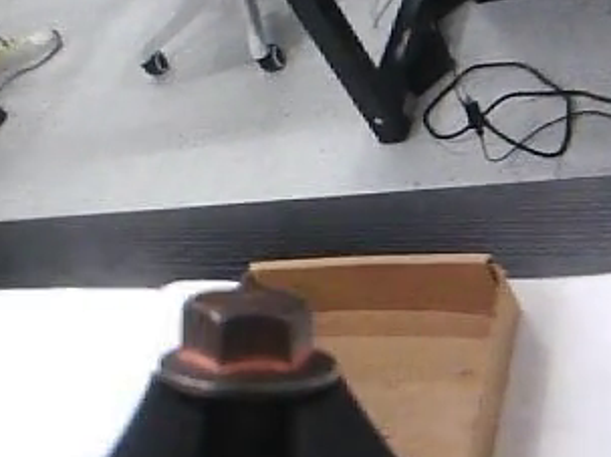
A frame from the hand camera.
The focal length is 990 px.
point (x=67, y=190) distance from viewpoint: 219cm
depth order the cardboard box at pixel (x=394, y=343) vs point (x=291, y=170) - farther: Point (x=291, y=170)
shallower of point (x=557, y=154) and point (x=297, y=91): Point (x=557, y=154)
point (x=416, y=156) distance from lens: 172cm
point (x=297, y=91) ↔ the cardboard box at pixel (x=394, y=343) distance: 149cm
